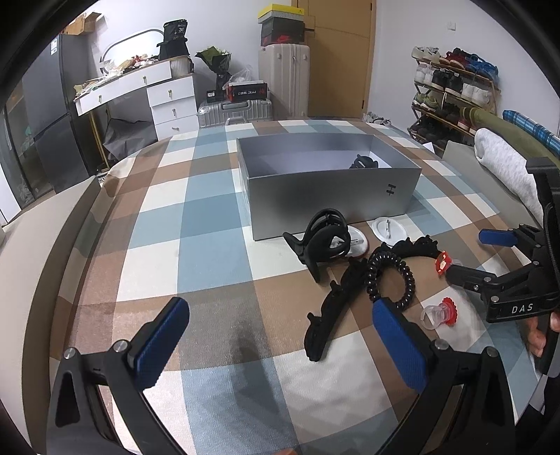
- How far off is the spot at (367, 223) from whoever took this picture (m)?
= 0.215
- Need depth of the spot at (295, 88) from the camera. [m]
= 1.280
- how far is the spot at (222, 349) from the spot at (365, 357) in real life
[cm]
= 9.7
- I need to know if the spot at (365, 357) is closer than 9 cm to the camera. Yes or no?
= no
